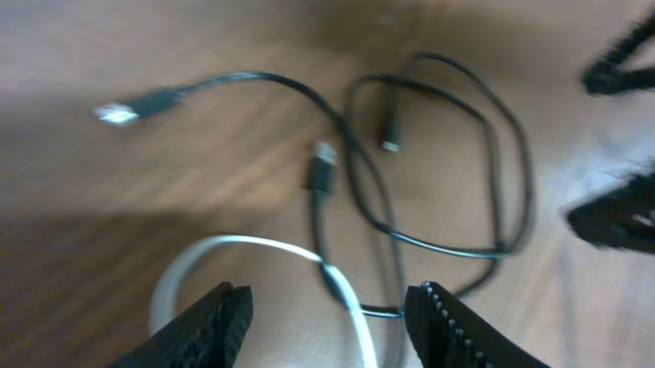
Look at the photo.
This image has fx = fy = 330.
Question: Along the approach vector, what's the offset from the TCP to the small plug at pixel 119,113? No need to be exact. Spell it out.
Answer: twelve centimetres

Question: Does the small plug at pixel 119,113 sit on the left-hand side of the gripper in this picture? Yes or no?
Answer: yes

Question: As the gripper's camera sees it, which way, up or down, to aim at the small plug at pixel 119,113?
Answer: up

